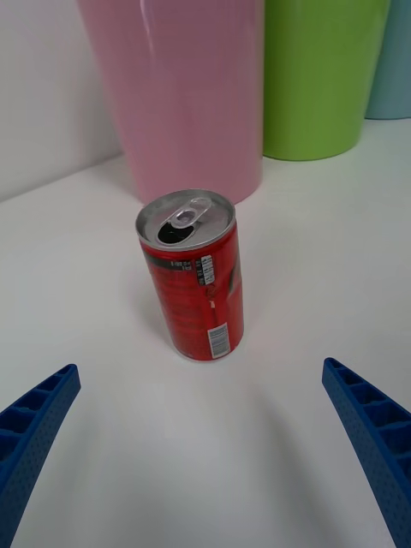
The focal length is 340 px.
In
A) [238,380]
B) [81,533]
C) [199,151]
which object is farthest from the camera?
[199,151]

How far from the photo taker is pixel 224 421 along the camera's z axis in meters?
0.188

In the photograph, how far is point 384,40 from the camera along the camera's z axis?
40.2 centimetres

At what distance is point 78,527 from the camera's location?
160 millimetres

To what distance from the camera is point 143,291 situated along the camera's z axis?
0.279 m

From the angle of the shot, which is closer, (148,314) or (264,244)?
(148,314)

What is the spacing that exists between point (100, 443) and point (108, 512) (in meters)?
0.036

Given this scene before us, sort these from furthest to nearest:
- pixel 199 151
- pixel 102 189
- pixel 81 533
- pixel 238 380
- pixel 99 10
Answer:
pixel 102 189, pixel 199 151, pixel 99 10, pixel 238 380, pixel 81 533

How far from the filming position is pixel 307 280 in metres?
0.263

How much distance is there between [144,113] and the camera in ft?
0.936

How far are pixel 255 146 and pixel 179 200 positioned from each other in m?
0.188

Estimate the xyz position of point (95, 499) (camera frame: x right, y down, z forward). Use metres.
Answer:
(-0.055, 0.113, 0.168)

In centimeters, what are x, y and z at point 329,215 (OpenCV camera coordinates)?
(12.0, -5.8, 32.4)

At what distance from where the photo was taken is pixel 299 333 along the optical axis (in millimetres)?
226

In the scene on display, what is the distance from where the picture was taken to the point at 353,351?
211 mm

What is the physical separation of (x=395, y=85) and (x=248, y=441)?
471 millimetres

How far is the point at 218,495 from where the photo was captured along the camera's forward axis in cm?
16.2

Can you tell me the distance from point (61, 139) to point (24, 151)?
0.047 meters

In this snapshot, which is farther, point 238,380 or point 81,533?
point 238,380

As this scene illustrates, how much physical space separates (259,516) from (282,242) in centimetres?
21.0

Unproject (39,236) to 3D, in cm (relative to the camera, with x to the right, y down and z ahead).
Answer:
(-17.7, -4.2, 36.0)

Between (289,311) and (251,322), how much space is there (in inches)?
1.16
